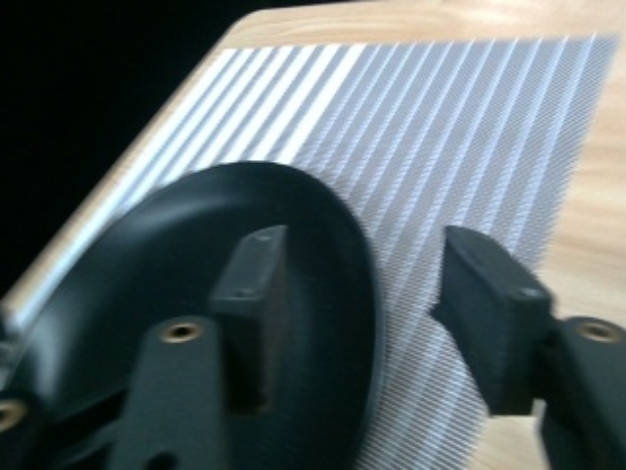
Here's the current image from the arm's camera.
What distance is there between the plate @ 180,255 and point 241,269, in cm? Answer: 17.4 cm
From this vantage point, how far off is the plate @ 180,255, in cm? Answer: 24.6 cm
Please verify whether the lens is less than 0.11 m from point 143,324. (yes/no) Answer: no
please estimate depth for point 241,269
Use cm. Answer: 8.3 cm
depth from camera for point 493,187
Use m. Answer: 0.192 m
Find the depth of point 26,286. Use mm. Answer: 319 mm
